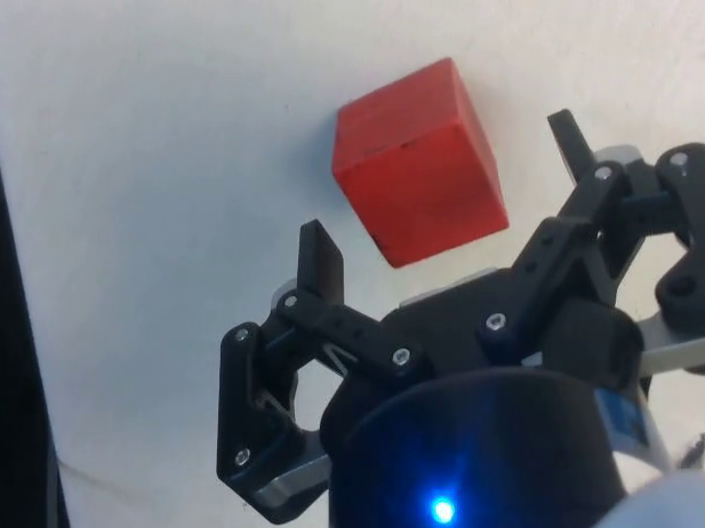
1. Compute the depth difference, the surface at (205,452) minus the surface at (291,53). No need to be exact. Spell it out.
Sixteen centimetres.
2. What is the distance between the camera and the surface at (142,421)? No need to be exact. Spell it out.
Forty-one centimetres.
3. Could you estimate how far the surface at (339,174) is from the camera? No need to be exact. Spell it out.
Twenty-four centimetres.
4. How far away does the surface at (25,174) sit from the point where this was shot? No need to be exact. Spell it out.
Thirty-one centimetres.
